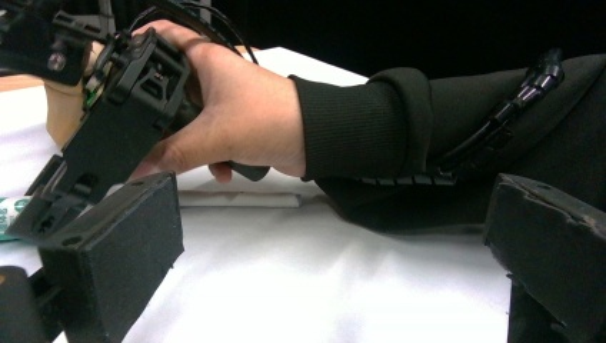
**Question:** how far the point at column 468, row 106 from the point at column 117, row 257
I need it in cm.
**Answer:** 21

**Question:** How far away from the viewer does the point at column 312, row 269 sit (cm)?
**Answer:** 21

**Question:** Find the distance between the point at column 420, row 125 and the camera. I need it in cm.
**Answer:** 19

